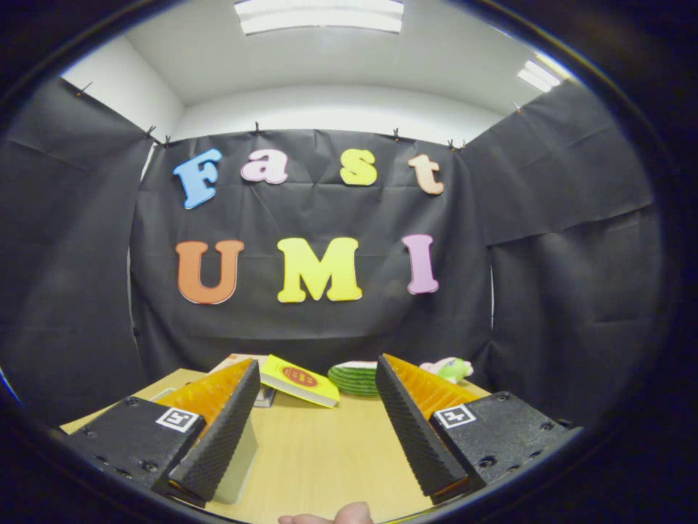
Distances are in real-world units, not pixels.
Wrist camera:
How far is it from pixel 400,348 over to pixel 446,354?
10.0 in
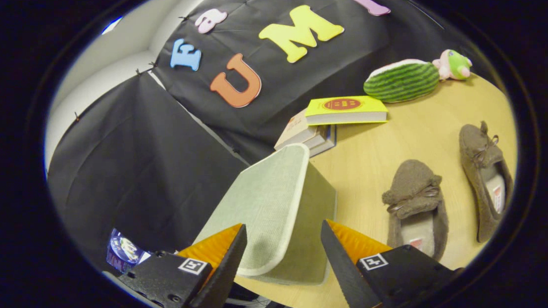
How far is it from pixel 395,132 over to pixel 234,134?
37.9 in
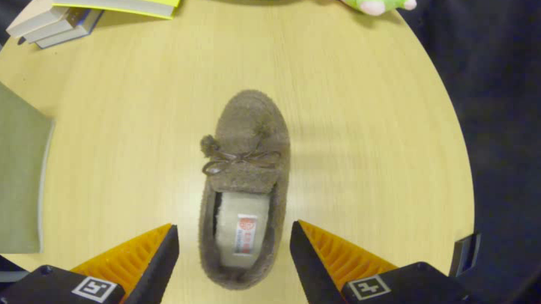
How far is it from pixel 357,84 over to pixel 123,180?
14.9 in
